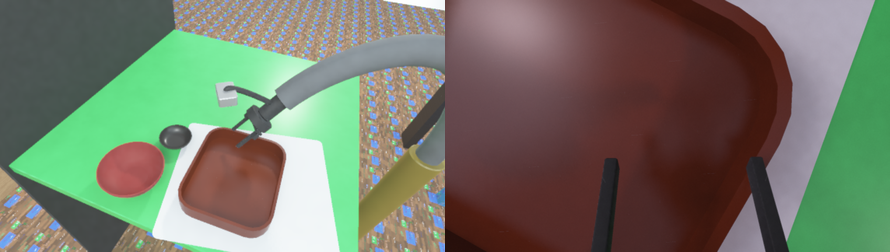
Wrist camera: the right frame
**Question:** Distance of the tray at x=597, y=105 from the lens?
**Answer:** Roughly 17.9 cm from the viewpoint.

**Question:** How much distance separates the camera from the spot at x=448, y=4?
**Answer:** Roughly 18.2 cm.

**Question:** What's the z-distance of the spot at x=552, y=174 from the camera?
**Answer:** Approximately 18.6 cm.

**Question:** Can you tell how far the spot at x=522, y=14 is from the camera?
**Answer:** The camera is 17.8 cm from the spot at x=522, y=14.

**Question:** the camera and the spot at x=596, y=154 less than 40 cm apart?
**Answer:** yep

**Question:** If you stretched a string from the tray at x=597, y=105 straight to the spot at x=744, y=228, how long would it be?
**Answer:** About 12.4 cm, straight-line.

**Question:** Can you tell how far the spot at x=860, y=104 is from the camera?
**Answer:** It's about 16.8 cm away.

**Question:** Let me check the distance from the spot at x=596, y=154 to the spot at x=800, y=89.
**Answer:** About 13.4 cm.

